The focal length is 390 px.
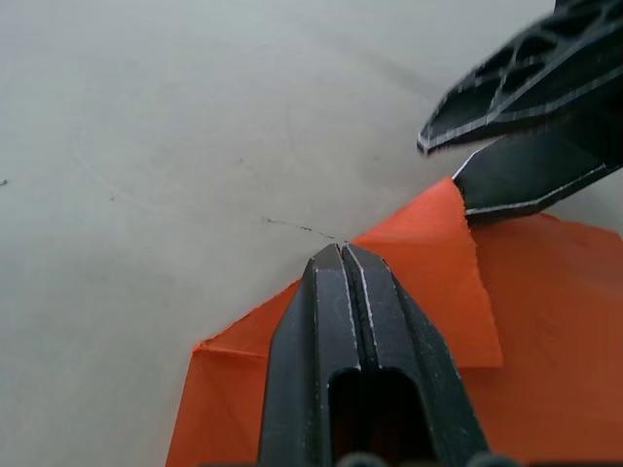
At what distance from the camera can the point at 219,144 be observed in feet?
0.42

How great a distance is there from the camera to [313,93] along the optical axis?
14.9cm

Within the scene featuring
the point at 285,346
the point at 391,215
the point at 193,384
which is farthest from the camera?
the point at 391,215

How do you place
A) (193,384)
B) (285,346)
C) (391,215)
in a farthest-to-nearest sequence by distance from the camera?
1. (391,215)
2. (193,384)
3. (285,346)

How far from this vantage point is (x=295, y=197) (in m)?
0.12

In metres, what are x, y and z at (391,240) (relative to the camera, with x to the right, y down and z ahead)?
(0.022, 0.002, 0.106)

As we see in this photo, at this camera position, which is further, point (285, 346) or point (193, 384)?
point (193, 384)

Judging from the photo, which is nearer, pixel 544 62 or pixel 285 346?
pixel 285 346

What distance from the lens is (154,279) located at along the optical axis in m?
0.10

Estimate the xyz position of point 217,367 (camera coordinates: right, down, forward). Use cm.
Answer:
(-2.1, 3.0, 8.5)

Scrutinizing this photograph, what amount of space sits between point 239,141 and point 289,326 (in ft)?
0.27

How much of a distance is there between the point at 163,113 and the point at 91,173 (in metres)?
0.03

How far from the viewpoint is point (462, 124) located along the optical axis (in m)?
0.10

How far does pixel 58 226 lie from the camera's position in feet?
0.34

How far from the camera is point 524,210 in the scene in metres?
0.11

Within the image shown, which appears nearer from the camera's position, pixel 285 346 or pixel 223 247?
pixel 285 346

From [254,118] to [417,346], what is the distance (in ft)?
0.34

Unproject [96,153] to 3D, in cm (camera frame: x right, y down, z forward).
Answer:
(-6.7, -2.5, 11.8)

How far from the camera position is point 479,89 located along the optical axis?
3.88 inches

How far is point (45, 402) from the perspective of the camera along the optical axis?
0.266ft

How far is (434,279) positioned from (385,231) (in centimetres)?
1.9

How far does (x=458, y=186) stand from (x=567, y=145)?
31 mm
